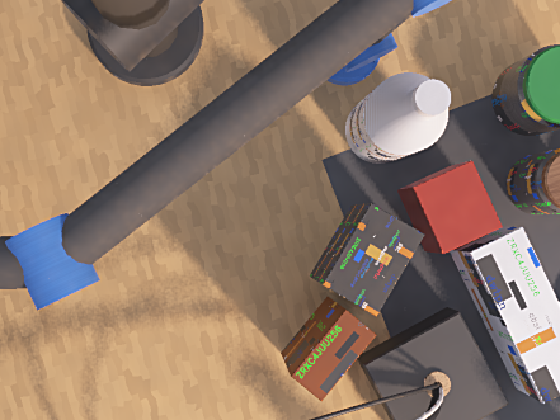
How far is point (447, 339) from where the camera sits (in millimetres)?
1103

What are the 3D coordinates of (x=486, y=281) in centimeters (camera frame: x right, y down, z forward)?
(21.3, 7.3, 106.8)

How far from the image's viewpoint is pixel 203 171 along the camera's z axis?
2.708 feet

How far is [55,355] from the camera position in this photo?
114.4cm

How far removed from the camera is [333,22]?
0.810 m

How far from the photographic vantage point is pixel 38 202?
1145mm

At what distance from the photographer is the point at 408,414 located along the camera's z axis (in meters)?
1.100

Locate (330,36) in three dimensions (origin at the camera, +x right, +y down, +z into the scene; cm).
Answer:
(4.0, -13.7, 80.8)

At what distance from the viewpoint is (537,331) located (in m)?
1.070

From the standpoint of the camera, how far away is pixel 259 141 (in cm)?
115.9

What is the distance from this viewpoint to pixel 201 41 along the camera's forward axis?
1129mm
